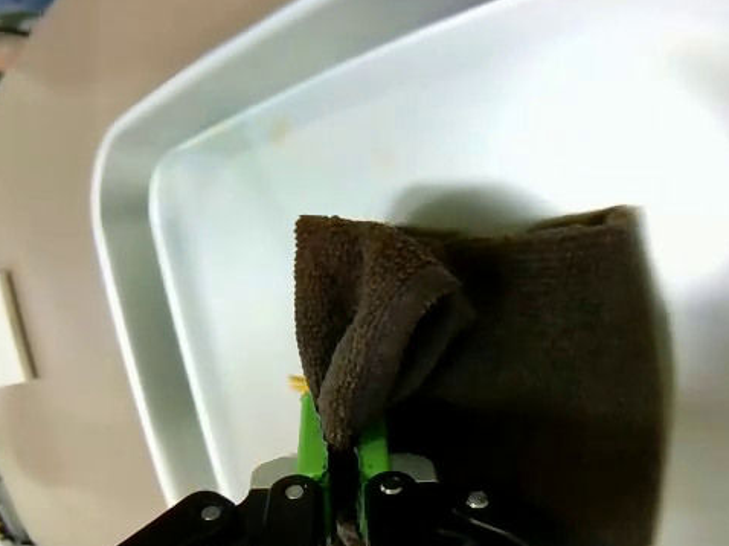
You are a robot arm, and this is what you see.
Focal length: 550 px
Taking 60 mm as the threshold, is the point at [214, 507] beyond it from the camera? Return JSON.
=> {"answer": true}
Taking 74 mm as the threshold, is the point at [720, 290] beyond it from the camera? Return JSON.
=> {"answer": true}
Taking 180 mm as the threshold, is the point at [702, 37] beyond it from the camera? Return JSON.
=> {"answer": false}
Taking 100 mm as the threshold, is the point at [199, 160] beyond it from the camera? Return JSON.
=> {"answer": true}
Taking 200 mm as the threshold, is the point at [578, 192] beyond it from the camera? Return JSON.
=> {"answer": false}
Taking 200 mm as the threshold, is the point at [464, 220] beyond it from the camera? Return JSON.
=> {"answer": false}
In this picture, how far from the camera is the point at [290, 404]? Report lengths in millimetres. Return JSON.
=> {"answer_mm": 226}
